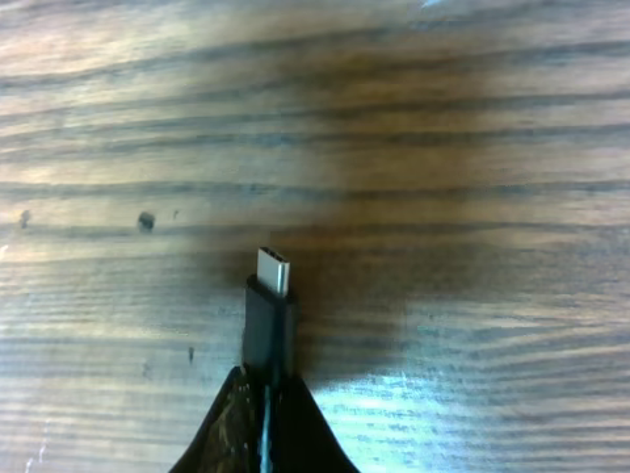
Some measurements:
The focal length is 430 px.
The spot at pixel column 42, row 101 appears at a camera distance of 80 mm.
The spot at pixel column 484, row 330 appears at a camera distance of 90 mm.
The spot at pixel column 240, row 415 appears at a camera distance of 68 mm.
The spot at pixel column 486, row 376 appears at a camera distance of 93 mm.
